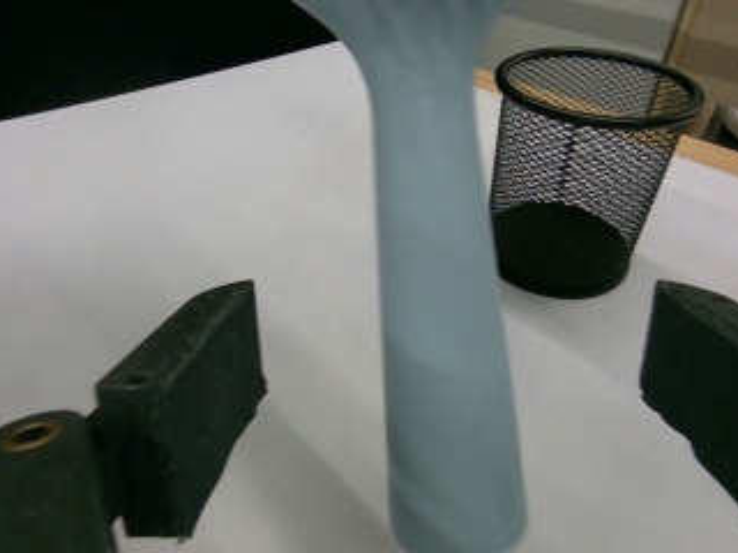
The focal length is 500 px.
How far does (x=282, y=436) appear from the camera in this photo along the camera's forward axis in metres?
0.20

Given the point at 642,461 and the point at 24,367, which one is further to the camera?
the point at 24,367

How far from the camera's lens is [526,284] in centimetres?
25.7

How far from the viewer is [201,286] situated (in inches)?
10.53

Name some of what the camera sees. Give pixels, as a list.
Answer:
- mesh cup (593,173)
- hairbrush handle (439,286)

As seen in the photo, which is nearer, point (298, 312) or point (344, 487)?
point (344, 487)

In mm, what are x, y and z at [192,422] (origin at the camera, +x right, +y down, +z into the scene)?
(-25, 21, 72)

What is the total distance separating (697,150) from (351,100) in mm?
309

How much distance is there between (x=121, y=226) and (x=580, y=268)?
0.868 feet

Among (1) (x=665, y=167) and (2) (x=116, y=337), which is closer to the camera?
(1) (x=665, y=167)

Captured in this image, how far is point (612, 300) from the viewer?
25.0cm

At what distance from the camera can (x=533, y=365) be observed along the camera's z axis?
0.723ft

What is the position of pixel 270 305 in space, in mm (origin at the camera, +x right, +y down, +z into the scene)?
(-49, 15, 256)

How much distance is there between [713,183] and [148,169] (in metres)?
0.40

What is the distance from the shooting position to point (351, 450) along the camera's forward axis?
0.19 metres

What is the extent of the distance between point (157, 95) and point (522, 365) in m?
0.42

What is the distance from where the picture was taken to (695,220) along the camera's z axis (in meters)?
0.30

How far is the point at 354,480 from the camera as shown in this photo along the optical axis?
0.600 feet
